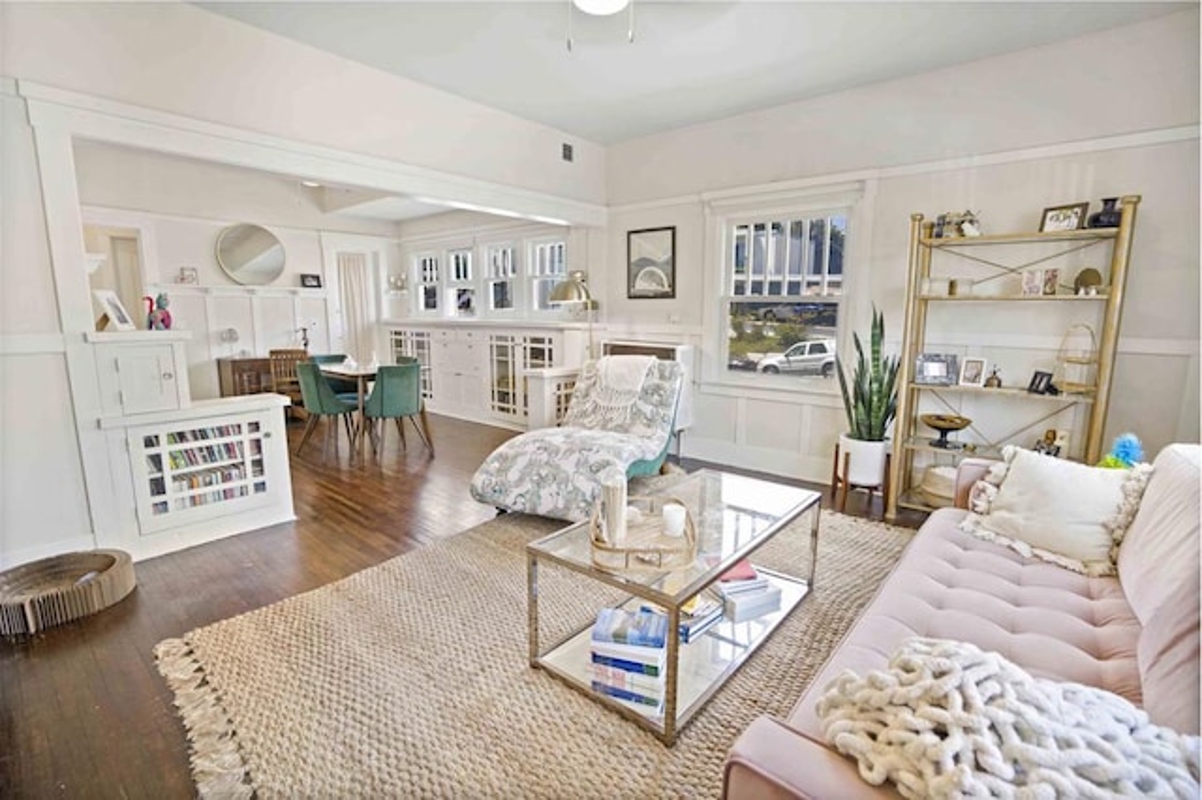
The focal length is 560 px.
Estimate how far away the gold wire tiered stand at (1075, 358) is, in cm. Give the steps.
Endpoints: (1080, 323), (1072, 394)
True span ≈ 38.3 cm
Span in pixels = √((1080 − 1072)² + (394 − 323)²) = 71 px
Depth = focal length × true span / span in pixels = 560 × 38.3 / 71 = 302.1 cm
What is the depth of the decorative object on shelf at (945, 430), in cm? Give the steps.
Endpoints: (920, 420), (971, 422)
True span ≈ 30.1 cm
Span in pixels = √((971 − 920)² + (422 − 420)²) = 51 px
Depth = focal length × true span / span in pixels = 560 × 30.1 / 51 = 330.5 cm
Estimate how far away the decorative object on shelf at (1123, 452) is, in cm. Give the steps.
Endpoints: (1100, 460), (1142, 460)
True span ≈ 18.6 cm
Span in pixels = 1142 − 1100 = 42 px
Depth = focal length × true span / span in pixels = 560 × 18.6 / 42 = 248.0 cm
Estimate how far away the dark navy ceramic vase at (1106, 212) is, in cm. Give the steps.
Endpoints: (1088, 218), (1121, 217)
True span ≈ 16.0 cm
Span in pixels = √((1121 − 1088)² + (218 − 217)²) = 33 px
Depth = focal length × true span / span in pixels = 560 × 16.0 / 33 = 271.5 cm
